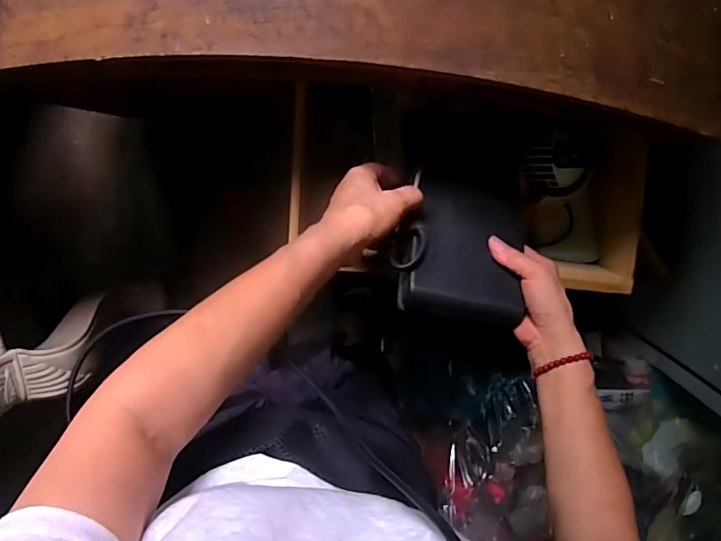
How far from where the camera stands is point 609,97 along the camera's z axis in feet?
1.221

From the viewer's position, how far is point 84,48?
363 mm

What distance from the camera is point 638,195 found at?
0.565 meters

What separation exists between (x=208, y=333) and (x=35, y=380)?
1.637ft

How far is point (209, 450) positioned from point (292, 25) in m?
0.322

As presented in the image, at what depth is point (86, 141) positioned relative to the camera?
118.4cm

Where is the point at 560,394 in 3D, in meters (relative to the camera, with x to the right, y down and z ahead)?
(0.172, 0.102, 0.433)

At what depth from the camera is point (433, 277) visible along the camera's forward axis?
0.472 m

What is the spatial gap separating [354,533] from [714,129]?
0.421 metres

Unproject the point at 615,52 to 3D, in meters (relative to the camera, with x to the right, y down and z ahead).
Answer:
(0.202, -0.176, 0.370)

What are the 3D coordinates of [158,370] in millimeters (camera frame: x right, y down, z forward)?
(-123, 60, 311)

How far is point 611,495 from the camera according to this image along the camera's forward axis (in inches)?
15.03

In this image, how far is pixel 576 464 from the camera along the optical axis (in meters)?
0.401

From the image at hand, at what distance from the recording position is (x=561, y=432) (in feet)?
1.369

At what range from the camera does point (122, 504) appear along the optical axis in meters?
0.238
